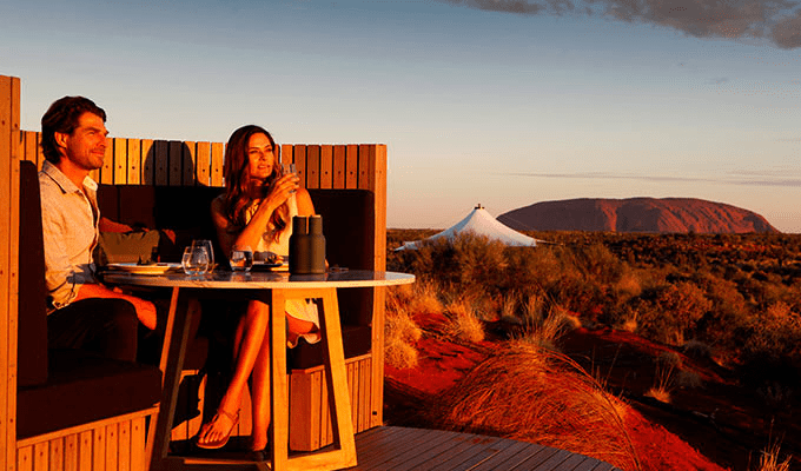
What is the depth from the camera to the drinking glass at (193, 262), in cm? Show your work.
Opposite edges: (195, 245), (195, 276)
Actual size across the view ≈ 12.5 cm
Apparent size = 276 - 245 = 31 px
Focal length ≈ 810 px
Distance = focal length × actual size / apparent size = 810 × 12.5 / 31 = 326.6 cm
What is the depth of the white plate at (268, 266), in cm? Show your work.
Opposite edges: (252, 266), (288, 266)
Actual size across the view ≈ 16.5 cm
Apparent size = 288 - 252 = 36 px
Distance = focal length × actual size / apparent size = 810 × 16.5 / 36 = 371.2 cm
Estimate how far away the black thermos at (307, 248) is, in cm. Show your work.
Opposite edges: (306, 216), (307, 275)
Actual size across the view ≈ 25.0 cm
Apparent size = √((307 - 306)² + (275 - 216)²) = 59 px
Distance = focal length × actual size / apparent size = 810 × 25.0 / 59 = 343.2 cm
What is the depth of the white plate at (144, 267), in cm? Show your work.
Opposite edges: (107, 268), (181, 268)
Actual size across the view ≈ 31.7 cm
Apparent size = 181 - 107 = 74 px
Distance = focal length × actual size / apparent size = 810 × 31.7 / 74 = 347.0 cm
